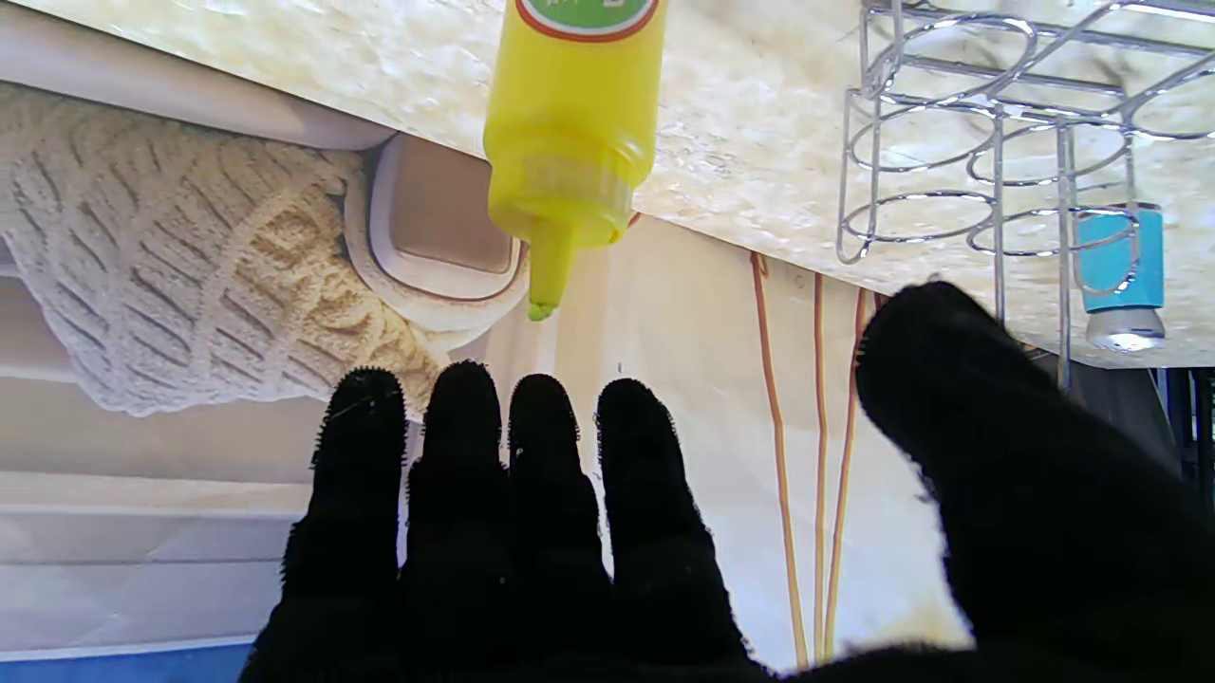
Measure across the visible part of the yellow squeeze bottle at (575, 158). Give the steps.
True span ≈ 4.4 cm
Edges: (484, 150), (652, 165)
Span in pixels = sqrt((652 - 484)^2 + (165 - 150)^2) = 169 px
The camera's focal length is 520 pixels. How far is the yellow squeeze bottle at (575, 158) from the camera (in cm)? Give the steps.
Depth = focal length * true span / span in pixels = 520 * 4.4 / 169 = 13.5 cm
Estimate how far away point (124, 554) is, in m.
0.24
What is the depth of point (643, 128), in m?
0.14
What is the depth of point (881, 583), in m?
0.55
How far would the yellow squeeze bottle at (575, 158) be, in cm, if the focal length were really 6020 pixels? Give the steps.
Depth = focal length * true span / span in pixels = 6020 * 4.4 / 169 = 156.7 cm
